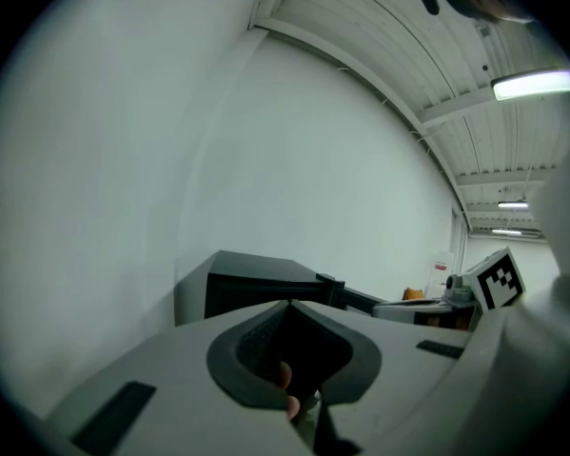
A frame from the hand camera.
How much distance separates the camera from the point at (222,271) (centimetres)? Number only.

33.2

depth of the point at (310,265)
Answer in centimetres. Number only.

80.6

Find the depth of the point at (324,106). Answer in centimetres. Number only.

82.3

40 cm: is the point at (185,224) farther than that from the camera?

yes

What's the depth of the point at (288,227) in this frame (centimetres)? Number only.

75.2

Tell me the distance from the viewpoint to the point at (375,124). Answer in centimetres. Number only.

102.3

